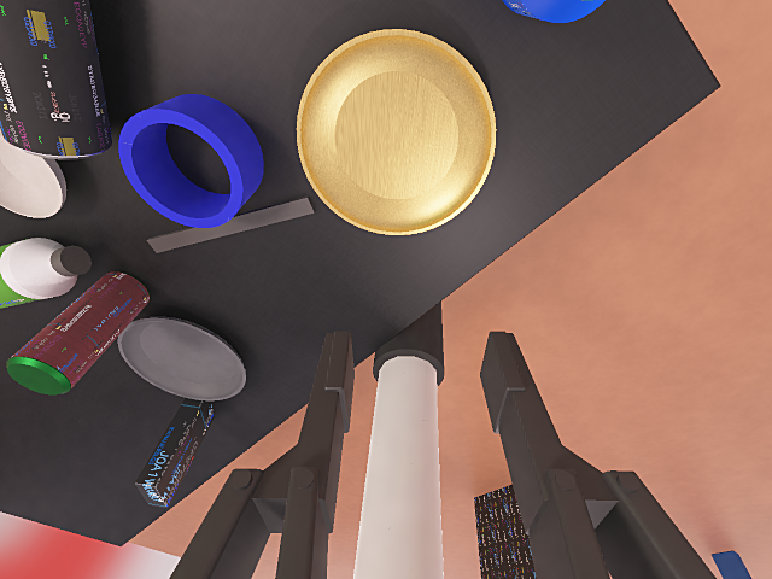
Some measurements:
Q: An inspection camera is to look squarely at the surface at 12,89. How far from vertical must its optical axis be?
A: 7°
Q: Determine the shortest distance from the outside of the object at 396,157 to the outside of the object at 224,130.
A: 1.6 inches
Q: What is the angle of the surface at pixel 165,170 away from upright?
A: 0°
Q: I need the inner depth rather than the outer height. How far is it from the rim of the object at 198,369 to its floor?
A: 0.6 inches
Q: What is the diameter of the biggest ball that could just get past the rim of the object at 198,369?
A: 6.2 inches
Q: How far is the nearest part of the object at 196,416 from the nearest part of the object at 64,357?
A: 6.7 inches
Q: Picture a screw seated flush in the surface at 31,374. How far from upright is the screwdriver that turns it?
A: 0°
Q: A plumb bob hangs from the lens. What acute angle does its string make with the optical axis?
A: 39°
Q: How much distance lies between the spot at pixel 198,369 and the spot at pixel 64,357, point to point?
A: 7.6 inches
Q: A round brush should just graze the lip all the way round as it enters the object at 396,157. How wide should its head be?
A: 5.8 inches
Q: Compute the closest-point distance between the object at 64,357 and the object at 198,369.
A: 0.3 inches
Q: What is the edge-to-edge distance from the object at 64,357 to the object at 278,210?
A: 2.2 inches
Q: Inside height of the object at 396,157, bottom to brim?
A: 0.7 inches
